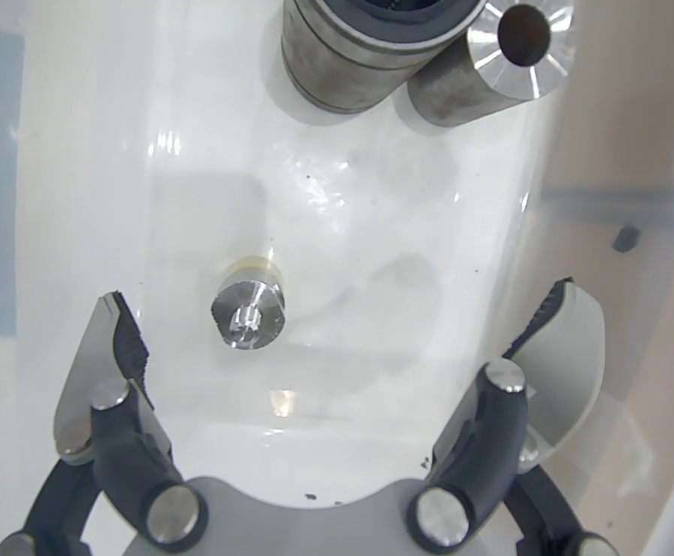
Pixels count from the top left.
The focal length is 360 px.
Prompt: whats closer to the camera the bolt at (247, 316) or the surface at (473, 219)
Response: bolt at (247, 316)

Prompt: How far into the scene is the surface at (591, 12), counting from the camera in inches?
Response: 5.7

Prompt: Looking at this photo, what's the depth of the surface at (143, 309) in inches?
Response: 6.2

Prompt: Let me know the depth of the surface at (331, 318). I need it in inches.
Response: 6.8

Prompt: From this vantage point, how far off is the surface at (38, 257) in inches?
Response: 5.7

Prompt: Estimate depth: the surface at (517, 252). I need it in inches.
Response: 6.9

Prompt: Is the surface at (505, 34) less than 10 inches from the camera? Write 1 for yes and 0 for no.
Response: 1

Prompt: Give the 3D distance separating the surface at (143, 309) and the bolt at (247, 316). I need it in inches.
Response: 3.0

